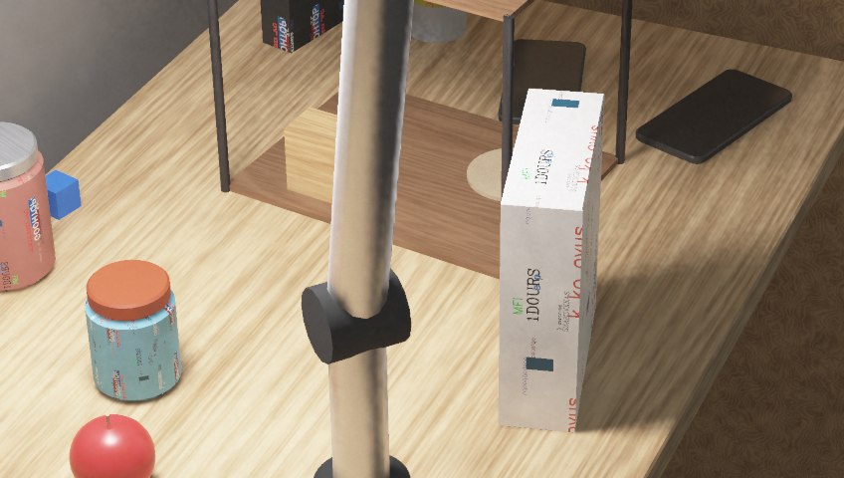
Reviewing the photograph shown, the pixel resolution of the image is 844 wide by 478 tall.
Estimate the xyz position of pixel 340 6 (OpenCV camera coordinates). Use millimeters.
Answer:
(-82, -235, 2203)

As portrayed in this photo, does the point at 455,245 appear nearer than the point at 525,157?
No

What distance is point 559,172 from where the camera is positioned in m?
1.59

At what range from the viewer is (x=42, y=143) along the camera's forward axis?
2080mm

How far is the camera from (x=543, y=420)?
1666mm

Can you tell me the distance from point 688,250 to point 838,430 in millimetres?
733

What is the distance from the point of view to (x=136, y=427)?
5.235ft

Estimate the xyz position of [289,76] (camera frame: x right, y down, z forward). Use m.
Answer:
(-0.130, -0.159, 2.125)

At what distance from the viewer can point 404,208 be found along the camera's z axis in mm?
1918

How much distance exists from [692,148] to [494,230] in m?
0.22

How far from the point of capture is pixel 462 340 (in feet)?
5.80

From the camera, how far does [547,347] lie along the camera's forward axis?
1.63m

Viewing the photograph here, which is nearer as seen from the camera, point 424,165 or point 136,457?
point 136,457

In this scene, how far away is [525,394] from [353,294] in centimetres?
25.3

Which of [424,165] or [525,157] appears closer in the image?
[525,157]

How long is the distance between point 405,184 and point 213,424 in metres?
0.36

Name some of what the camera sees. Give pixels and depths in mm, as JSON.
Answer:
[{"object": "jar", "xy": [132, 331], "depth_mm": 1661}, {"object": "phone", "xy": [714, 116], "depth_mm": 2038}]

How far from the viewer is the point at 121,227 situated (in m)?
1.91
